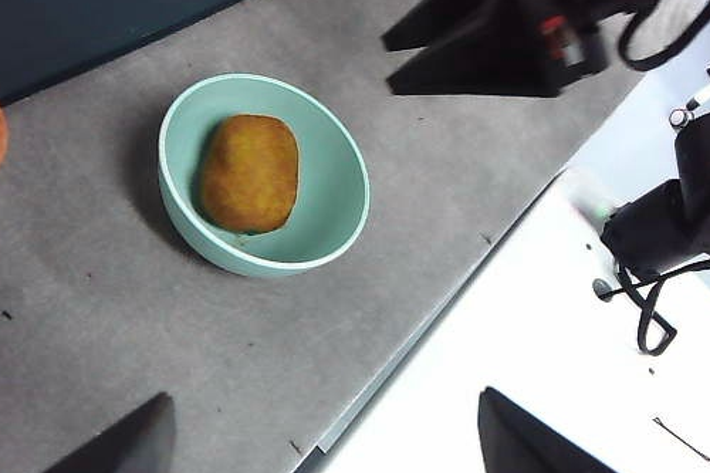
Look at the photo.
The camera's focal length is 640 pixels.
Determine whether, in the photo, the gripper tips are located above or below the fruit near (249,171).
In the photo, the gripper tips are below the fruit near (249,171).
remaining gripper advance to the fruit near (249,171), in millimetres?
The fruit near (249,171) lies ahead of the gripper tips, along the gripper axis, by 241 mm.
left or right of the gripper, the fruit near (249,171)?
To reach the fruit near (249,171), the hand has to go left.
